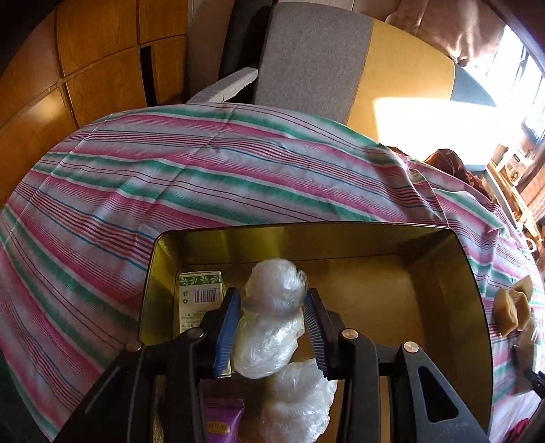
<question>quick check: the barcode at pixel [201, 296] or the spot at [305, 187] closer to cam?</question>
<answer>The barcode at pixel [201, 296] sits closer.</answer>
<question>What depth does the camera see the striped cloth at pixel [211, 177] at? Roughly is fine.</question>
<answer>I'd estimate 230 mm.</answer>
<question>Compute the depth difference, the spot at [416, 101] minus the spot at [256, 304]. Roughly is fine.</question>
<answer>Looks like 406 mm.</answer>
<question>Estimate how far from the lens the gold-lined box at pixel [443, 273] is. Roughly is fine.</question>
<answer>The depth is 171 mm.</answer>
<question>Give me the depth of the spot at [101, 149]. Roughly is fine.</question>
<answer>The depth is 257 mm.</answer>
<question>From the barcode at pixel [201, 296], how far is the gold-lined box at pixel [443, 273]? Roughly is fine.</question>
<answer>About 240 mm.</answer>
